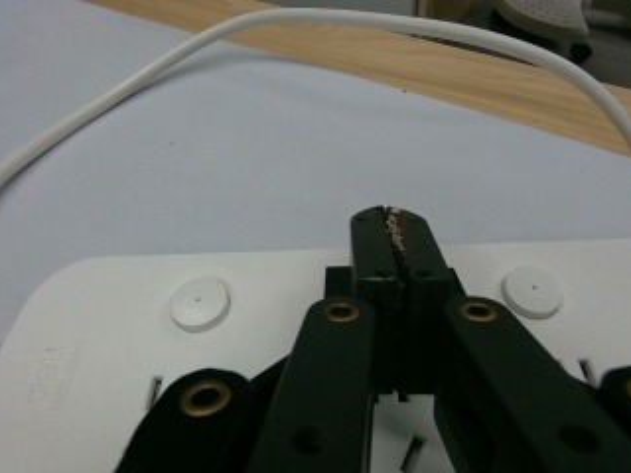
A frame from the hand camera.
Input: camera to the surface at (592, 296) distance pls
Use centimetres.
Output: 9.6 cm
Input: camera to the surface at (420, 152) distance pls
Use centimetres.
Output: 18.4 cm
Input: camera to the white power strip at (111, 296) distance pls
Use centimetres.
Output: 10.8 cm
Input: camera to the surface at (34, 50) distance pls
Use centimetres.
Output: 27.3 cm
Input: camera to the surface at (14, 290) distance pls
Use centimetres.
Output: 15.1 cm
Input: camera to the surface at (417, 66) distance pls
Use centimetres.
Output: 26.2 cm
